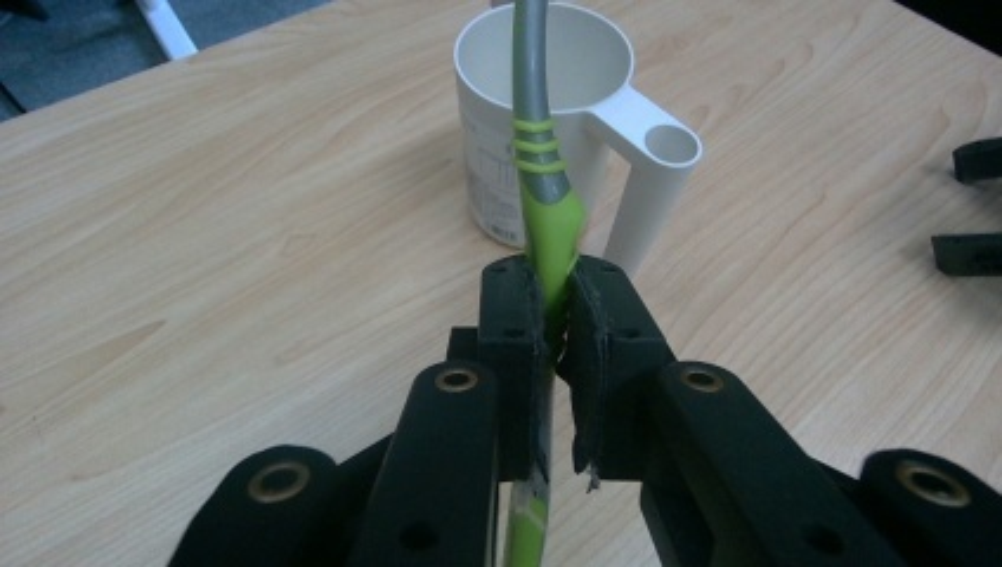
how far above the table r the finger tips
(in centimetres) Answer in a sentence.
To bring its tips level with the table, the hand must descend 13.1 centimetres.
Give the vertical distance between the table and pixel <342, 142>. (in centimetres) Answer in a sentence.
Relative to the table, the height of pixel <342, 142> is 0.0 centimetres.
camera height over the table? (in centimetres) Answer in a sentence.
The lens's height over the table is 23.0 centimetres.
